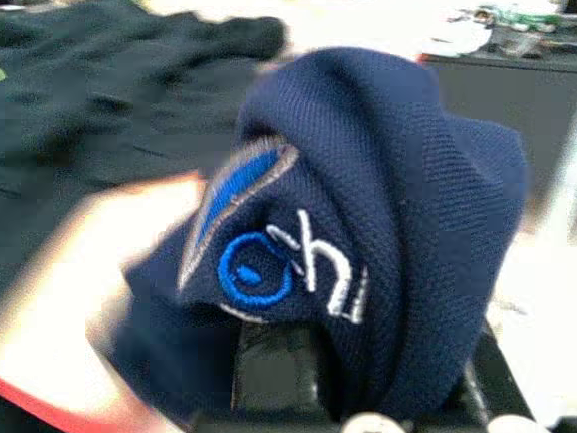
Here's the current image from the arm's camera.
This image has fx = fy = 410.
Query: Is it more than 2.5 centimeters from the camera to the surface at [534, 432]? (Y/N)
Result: Y
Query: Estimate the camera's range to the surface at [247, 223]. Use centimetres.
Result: 6.3 centimeters
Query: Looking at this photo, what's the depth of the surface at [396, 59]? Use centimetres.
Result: 6.3 centimeters
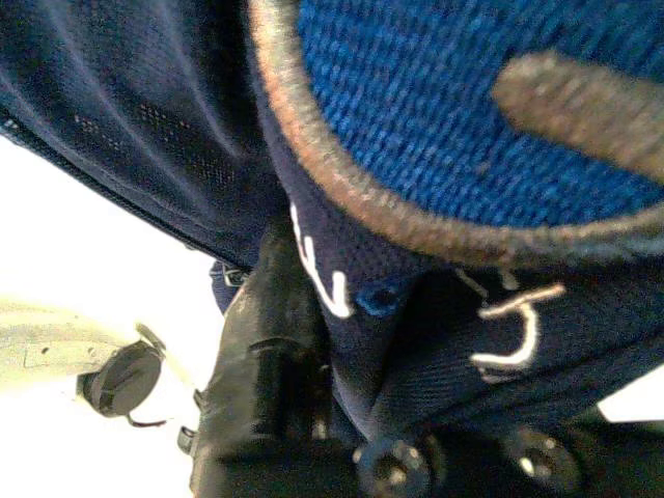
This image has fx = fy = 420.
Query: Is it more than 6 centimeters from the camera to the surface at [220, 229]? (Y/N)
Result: Y
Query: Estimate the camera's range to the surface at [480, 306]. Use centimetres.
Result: 6.1 centimeters
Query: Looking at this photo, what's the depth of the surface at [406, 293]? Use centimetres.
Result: 5.8 centimeters
